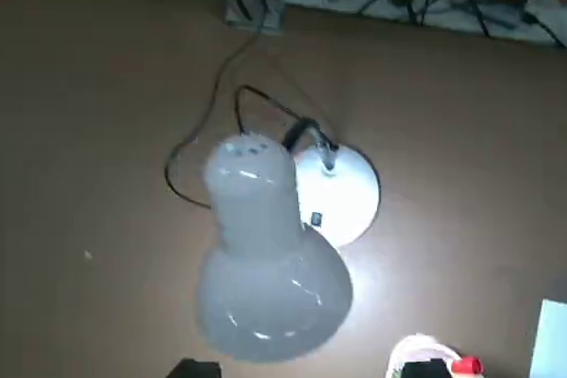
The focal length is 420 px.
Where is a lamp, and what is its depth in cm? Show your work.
Position in the image: (275, 285)
Edge pixels: (271, 360), (283, 148)
Size in pixels = √((283 − 271)² + (360 − 148)²) = 212 px
True size ≈ 12.8 cm
Depth = focal length × true size / size in pixels = 420 × 12.8 / 212 = 25.4 cm
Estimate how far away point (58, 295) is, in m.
0.59
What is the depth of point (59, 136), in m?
0.62
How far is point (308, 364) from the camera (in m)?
0.55
